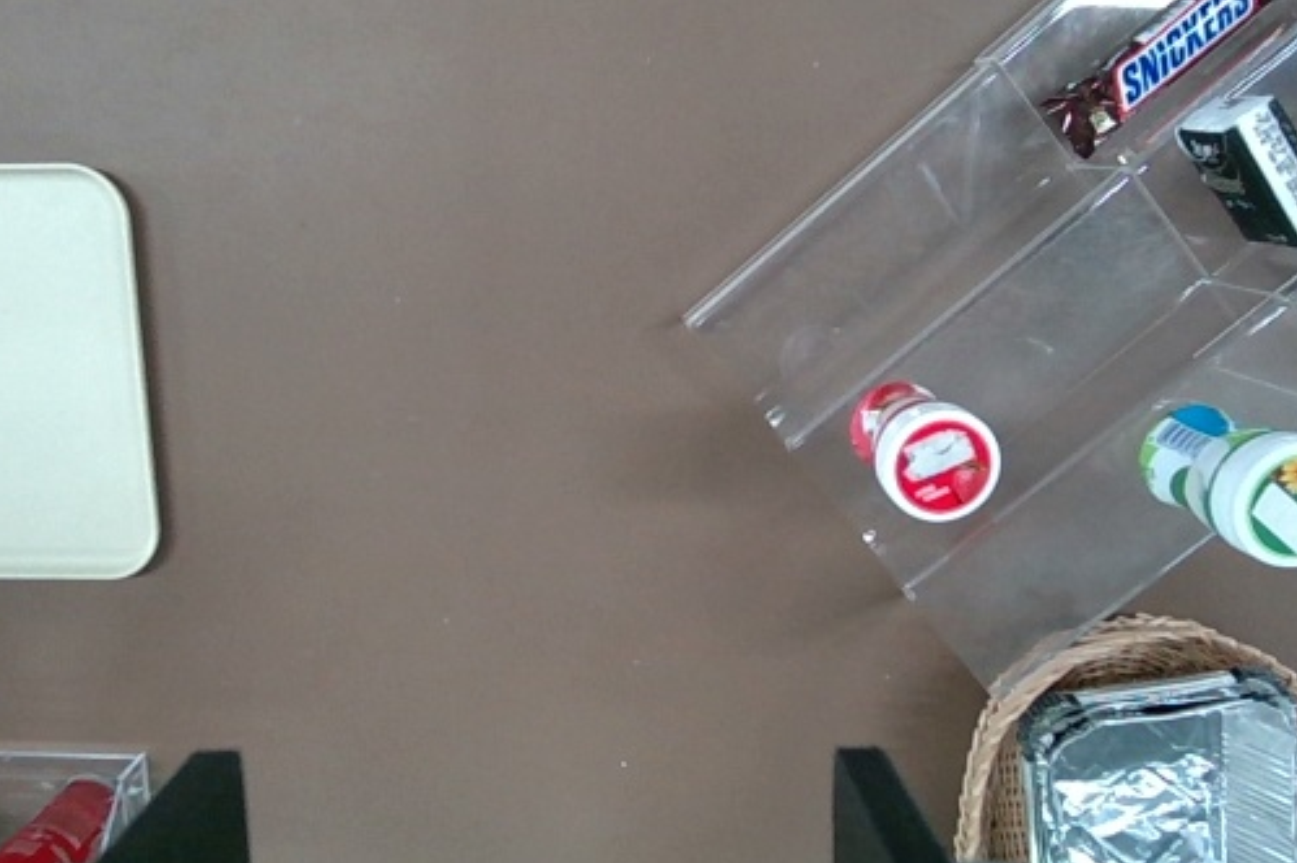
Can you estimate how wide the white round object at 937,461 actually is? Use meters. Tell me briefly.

0.051m, roughly.

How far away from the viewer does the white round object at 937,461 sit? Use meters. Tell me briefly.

Close to 0.424m.

